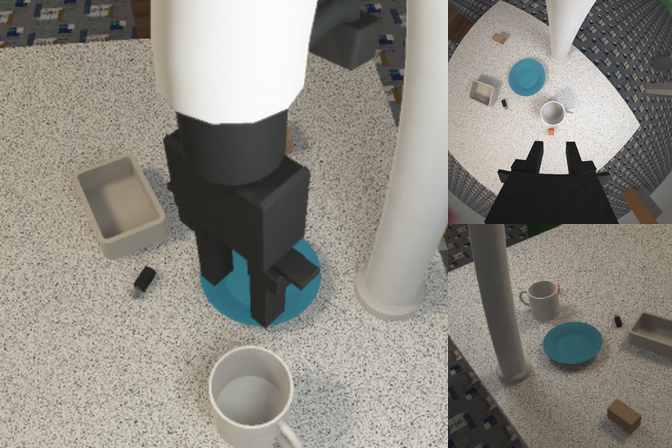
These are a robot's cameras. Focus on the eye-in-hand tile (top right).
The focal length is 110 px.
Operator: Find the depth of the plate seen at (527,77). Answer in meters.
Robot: ~0.427m.
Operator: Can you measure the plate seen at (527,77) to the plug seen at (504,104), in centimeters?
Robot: ~15.6cm.
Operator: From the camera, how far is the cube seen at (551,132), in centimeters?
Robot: ~45.4cm.
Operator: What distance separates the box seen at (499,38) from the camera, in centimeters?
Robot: ~35.3cm.
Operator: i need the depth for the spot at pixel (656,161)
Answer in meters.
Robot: ~1.510m.
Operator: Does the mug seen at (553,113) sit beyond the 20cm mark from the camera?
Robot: Yes.
